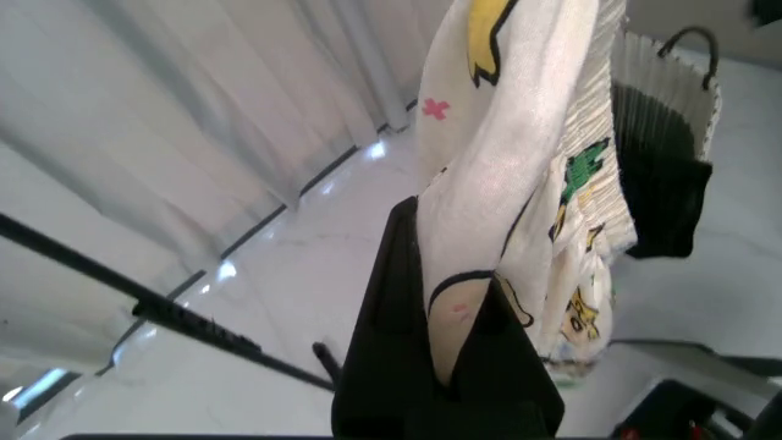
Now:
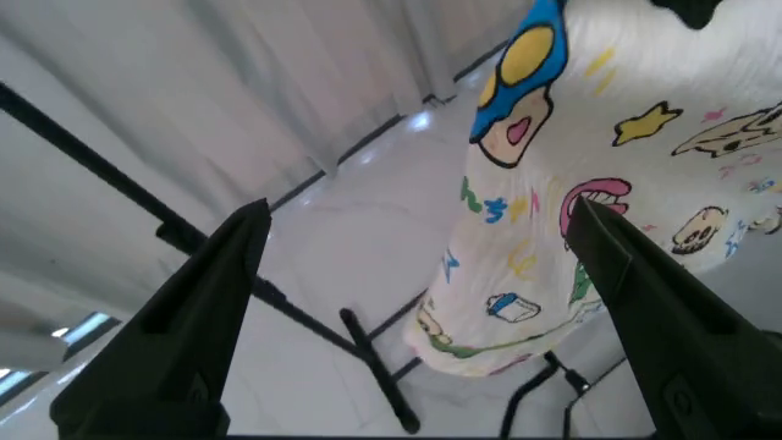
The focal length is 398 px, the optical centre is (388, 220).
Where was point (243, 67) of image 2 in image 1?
[199, 113]
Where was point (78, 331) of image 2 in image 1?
[32, 391]
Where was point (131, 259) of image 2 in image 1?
[91, 310]
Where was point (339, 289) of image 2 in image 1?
[309, 323]
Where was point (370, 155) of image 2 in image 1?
[331, 185]
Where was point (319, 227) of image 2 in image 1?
[285, 262]
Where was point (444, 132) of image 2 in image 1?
[400, 162]
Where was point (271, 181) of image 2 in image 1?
[234, 219]
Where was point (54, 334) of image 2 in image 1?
[5, 397]
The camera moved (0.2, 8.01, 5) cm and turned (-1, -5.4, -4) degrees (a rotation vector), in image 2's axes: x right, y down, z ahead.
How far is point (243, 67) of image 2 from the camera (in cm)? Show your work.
In image 1: (199, 113)
Lens distortion: small
Corrected for the turn = (199, 113) rotated by (1, 5.4, 4) degrees = (250, 98)
Parallax in y = 98 − 67 = 31 px
Pixels from centre = 98 − 220 = -122 px
Depth = (focal length × move down − pixels from centre × move ahead) ÷ parallax = (398 × 8.01 − (-122) × 5) ÷ 31 = (3187.98 − (-610)) ÷ 31 = 3797.98 ÷ 31 = 122.5 cm
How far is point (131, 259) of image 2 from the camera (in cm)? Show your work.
In image 1: (91, 310)
Lens distortion: small
Corrected for the turn = (91, 310) rotated by (1, 5.4, 4) degrees = (142, 279)
Parallax in y = 279 − 259 = 20 px
Pixels from centre = 279 − 220 = 59 px
Depth = (focal length × move down − pixels from centre × move ahead) ÷ parallax = (398 × 8.01 − 59 × 5) ÷ 20 = (3187.98 − 295) ÷ 20 = 2892.98 ÷ 20 = 144.6 cm
